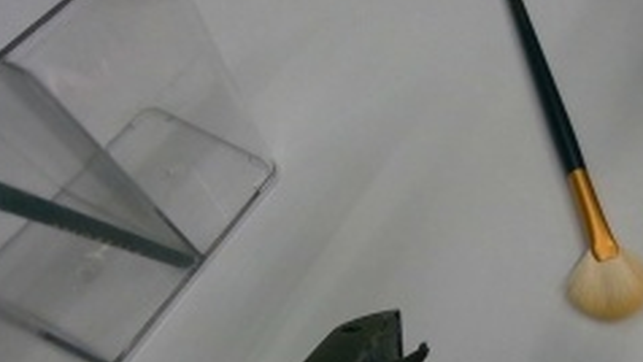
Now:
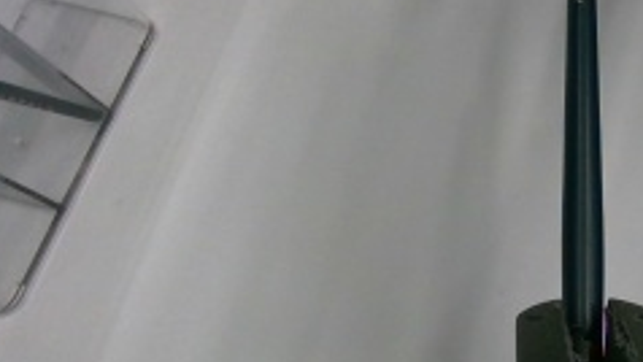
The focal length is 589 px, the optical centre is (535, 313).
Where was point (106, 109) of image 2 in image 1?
[199, 255]
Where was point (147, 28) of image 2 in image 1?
[268, 170]
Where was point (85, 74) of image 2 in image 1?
[182, 210]
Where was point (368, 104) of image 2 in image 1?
[507, 316]
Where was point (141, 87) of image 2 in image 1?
[245, 237]
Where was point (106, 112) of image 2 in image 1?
[198, 258]
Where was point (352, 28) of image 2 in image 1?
[500, 223]
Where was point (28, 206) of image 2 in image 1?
[71, 358]
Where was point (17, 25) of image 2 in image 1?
[119, 136]
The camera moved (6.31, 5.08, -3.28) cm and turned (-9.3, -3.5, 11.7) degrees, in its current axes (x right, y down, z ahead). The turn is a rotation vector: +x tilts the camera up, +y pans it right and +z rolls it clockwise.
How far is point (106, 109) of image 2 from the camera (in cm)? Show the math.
Same point in image 1: (199, 255)
Lens distortion: small
With the camera's turn undone = (199, 255) rotated by (9.3, 3.5, -11.7) degrees = (225, 226)
Shift in x = 225 − 106 = 119 px
Pixels from centre = 225 − 535 = -310 px
Depth = (focal length × move right − pixels from centre × move ahead) ÷ shift = (589 × 6.31 − (-310) × (-3.28)) ÷ 119 = (3716.59 − 1016.8) ÷ 119 = 2699.79 ÷ 119 = 22.7 cm
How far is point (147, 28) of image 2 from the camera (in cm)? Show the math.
Same point in image 1: (268, 170)
Lens distortion: small
With the camera's turn undone = (268, 170) rotated by (9.3, 3.5, -11.7) degrees = (266, 126)
Shift in x = 266 − 147 = 119 px
Pixels from centre = 266 − 535 = -269 px
Depth = (focal length × move right − pixels from centre × move ahead) ÷ shift = (589 × 6.31 − (-269) × (-3.28)) ÷ 119 = (3716.59 − 882.32) ÷ 119 = 2834.27 ÷ 119 = 23.8 cm
